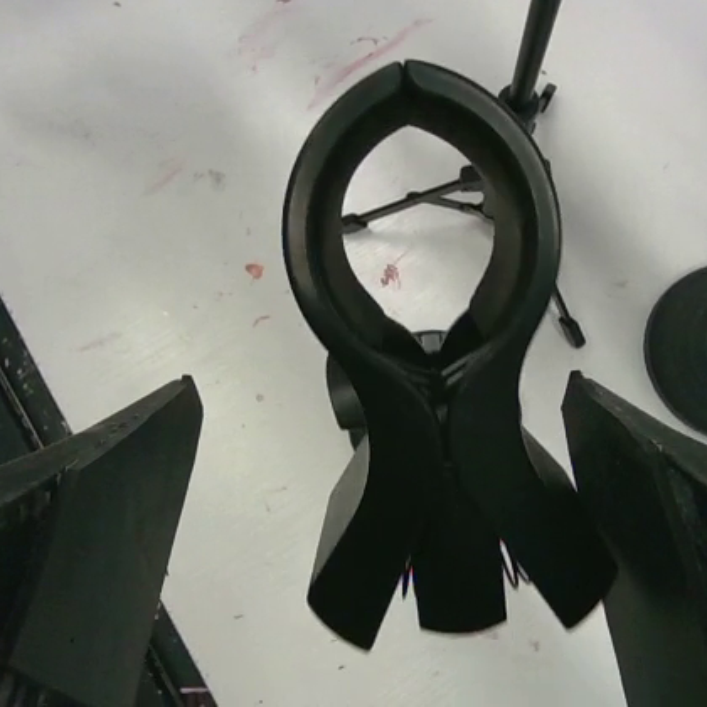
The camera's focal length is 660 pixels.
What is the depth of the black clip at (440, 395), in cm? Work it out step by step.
Physical span ≈ 9.6 cm
Opposite edges: (405, 64), (466, 630)
Span in the image = sqrt((466 - 405)^2 + (630 - 64)^2) = 569 px
Depth = focal length * physical span / span in the image = 660 * 9.6 / 569 = 11.1 cm
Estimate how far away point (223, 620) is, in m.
0.408
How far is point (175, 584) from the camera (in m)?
0.413
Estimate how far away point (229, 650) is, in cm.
40.4
